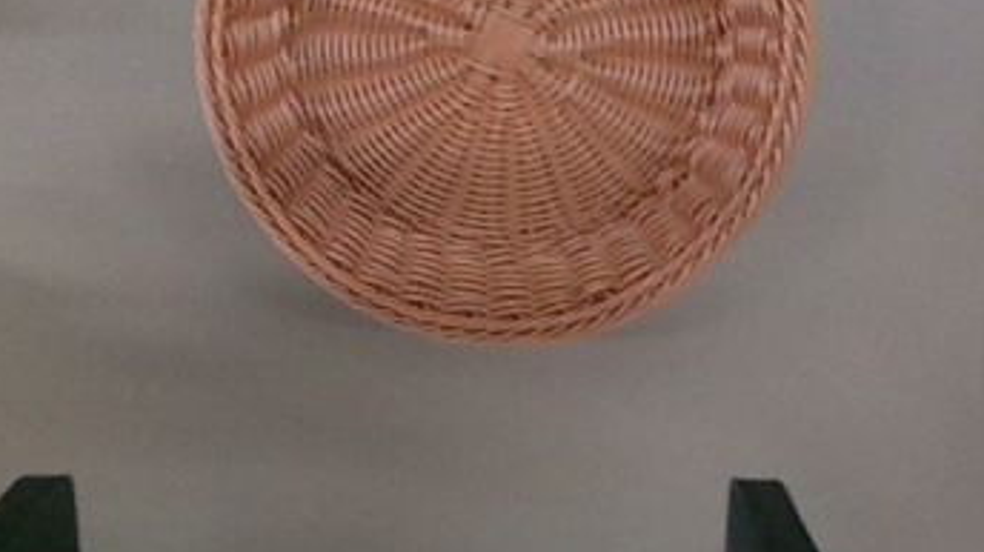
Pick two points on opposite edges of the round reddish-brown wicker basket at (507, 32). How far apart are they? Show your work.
Physical size ≈ 29.1 cm
Edges: (198, 37), (813, 37)
Apparent size = 813 - 198 = 615 px
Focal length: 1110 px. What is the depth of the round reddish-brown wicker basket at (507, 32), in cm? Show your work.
Distance from the camera = focal length * physical size / apparent size = 1110 * 29.1 / 615 = 52.5 cm
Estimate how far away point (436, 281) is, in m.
0.57
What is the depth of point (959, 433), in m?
0.62
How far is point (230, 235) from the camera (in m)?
0.60
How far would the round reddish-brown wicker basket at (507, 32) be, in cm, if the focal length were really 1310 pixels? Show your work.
Distance from the camera = focal length * physical size / apparent size = 1310 * 29.1 / 615 = 62.0 cm
